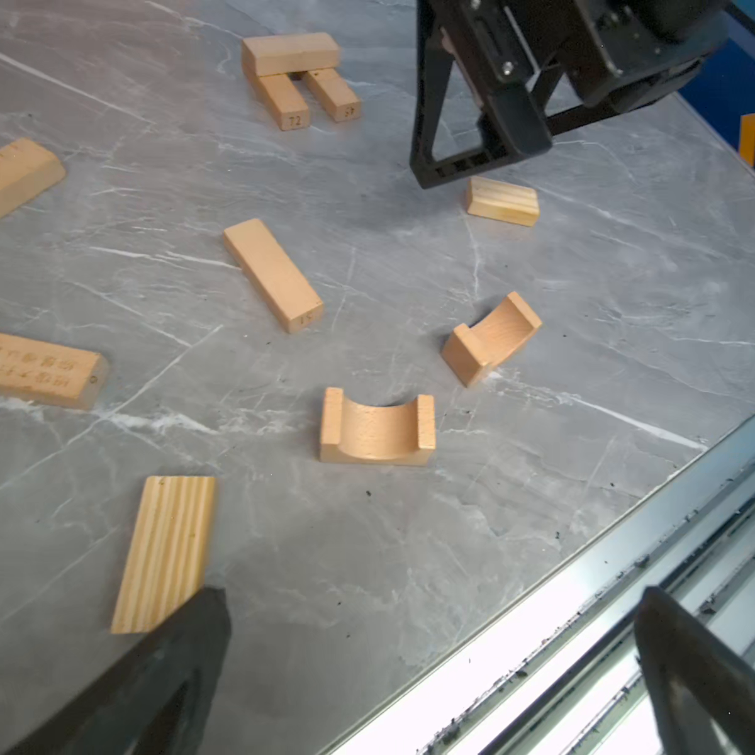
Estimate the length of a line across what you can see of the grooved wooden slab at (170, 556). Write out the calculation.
Physical span ≈ 3.2 cm
Opposite edges: (130, 547), (206, 565)
Span in pixels = √((206 - 130)² + (565 - 547)²) = 78 px
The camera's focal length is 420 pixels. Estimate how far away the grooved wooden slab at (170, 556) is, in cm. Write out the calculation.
Distance from the camera = focal length · physical span / span in pixels = 420 · 3.2 / 78 = 17.2 cm
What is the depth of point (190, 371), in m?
0.238
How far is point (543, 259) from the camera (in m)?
0.353
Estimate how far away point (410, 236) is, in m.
0.326
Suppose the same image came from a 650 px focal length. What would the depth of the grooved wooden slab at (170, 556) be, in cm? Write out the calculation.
Distance from the camera = focal length · physical span / span in pixels = 650 · 3.2 / 78 = 26.7 cm
